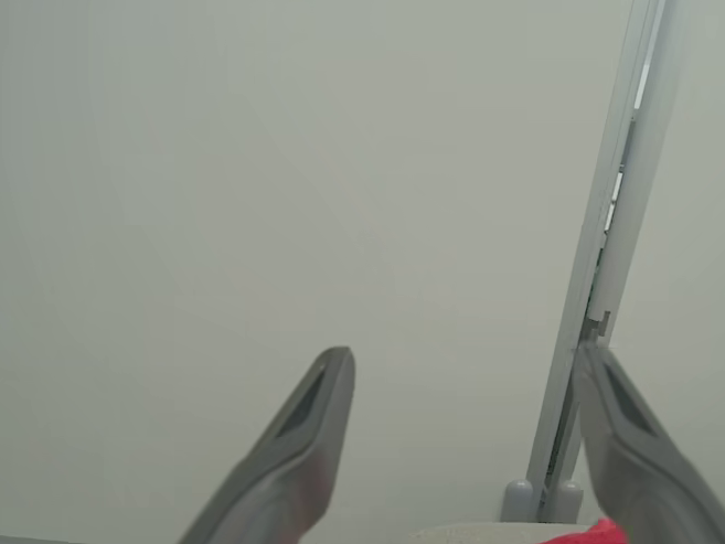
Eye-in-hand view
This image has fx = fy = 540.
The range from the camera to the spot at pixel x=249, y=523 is 7.0 centimeters.
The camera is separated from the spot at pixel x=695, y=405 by 69.2 centimeters.
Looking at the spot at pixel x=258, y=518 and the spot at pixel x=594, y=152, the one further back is the spot at pixel x=594, y=152.
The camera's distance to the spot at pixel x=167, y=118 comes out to 65.9 centimeters.
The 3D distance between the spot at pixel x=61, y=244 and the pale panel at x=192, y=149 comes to 19.4 centimeters.
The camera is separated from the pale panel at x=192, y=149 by 66.5 centimeters.
